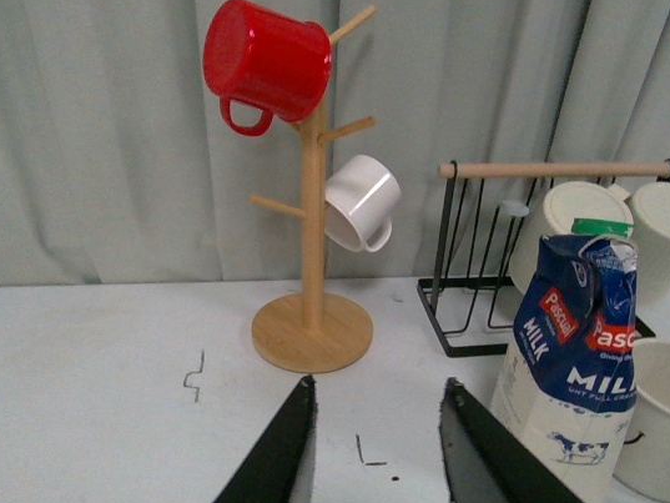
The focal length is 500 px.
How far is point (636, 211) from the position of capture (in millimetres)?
439

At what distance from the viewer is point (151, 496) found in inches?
13.84

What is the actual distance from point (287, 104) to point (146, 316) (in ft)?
0.987

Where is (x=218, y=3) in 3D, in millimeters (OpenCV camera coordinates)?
(-97, -208, 424)

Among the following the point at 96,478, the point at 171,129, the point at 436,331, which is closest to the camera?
the point at 96,478

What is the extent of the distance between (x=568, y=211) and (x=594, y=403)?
0.644 feet

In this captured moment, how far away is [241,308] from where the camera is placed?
556mm

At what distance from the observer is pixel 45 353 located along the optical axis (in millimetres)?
479

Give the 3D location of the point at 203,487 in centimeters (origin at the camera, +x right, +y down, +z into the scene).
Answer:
(-9.8, 17.6, 35.9)

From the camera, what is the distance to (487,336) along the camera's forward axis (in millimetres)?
524

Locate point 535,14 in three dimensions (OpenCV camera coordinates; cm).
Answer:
(18.2, -21.4, 46.3)

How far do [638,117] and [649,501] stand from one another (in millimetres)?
380

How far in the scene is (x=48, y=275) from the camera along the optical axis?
571mm

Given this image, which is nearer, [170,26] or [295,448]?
[295,448]

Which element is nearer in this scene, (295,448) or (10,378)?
(295,448)

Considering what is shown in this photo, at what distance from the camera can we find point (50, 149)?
1.586 feet

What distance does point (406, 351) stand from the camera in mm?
500

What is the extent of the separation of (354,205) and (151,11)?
240 mm

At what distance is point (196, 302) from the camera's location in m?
0.563

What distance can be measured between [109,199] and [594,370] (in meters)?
0.462

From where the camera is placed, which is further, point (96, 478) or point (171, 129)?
point (171, 129)

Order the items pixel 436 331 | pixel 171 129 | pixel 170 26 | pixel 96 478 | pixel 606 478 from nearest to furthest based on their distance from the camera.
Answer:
pixel 606 478
pixel 96 478
pixel 170 26
pixel 171 129
pixel 436 331

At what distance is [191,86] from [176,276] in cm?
22.5
